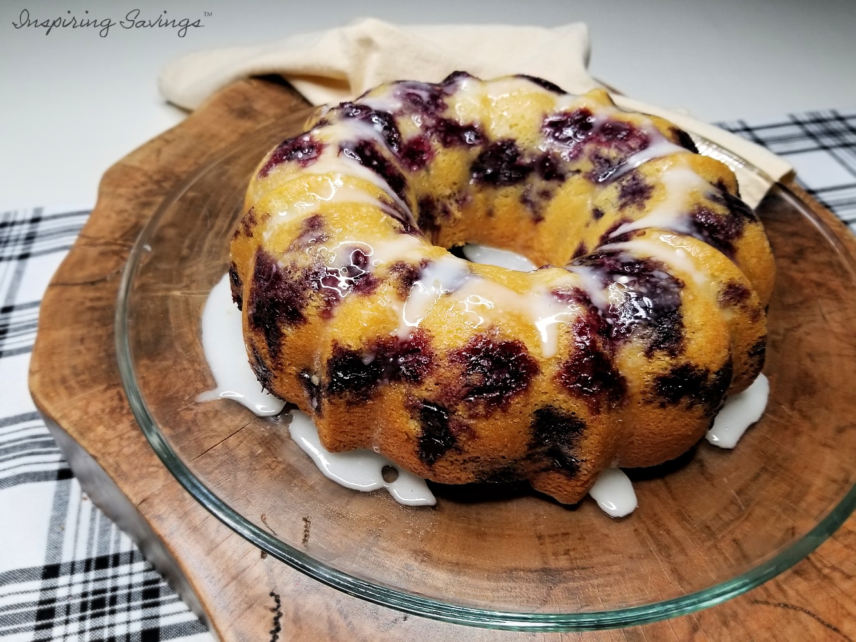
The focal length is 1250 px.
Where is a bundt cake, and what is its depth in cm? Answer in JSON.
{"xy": [482, 325], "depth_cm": 52.0}
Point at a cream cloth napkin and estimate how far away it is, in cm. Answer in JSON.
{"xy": [424, 61], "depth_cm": 77.4}
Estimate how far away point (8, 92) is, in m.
0.921
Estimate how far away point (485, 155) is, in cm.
62.0
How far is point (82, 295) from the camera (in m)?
0.653
